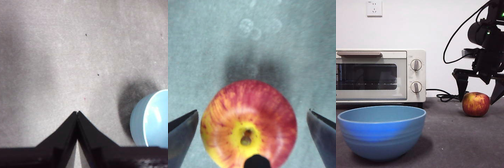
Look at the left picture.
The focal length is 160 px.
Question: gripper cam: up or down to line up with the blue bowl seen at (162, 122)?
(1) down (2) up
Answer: 1

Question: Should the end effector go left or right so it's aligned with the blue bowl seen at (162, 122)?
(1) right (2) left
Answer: 1

